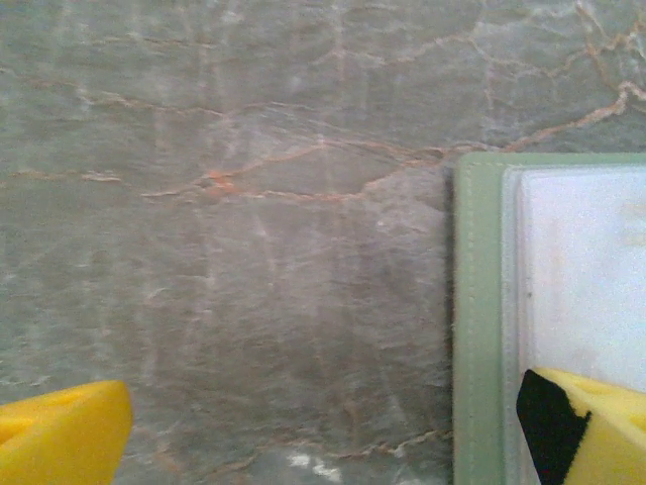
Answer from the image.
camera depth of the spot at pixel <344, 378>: 12 cm
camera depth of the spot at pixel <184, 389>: 12 cm
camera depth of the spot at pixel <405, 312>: 12 cm
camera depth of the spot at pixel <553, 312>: 11 cm
